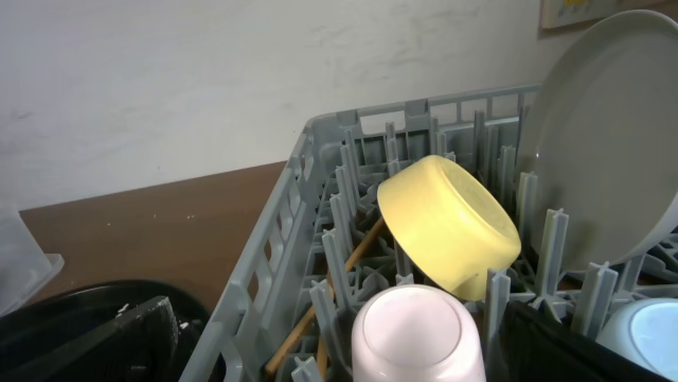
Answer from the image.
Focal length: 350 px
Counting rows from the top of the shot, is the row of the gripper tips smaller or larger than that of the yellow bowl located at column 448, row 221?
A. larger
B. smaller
A

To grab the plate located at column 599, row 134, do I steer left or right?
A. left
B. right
B

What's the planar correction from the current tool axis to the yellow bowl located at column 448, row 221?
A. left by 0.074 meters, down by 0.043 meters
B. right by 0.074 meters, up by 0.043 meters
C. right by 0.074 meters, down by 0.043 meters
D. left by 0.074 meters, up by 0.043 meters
C

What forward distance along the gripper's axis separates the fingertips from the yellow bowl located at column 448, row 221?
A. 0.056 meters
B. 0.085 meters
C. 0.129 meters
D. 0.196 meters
C

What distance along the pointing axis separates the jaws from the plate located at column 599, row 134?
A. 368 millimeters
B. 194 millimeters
B

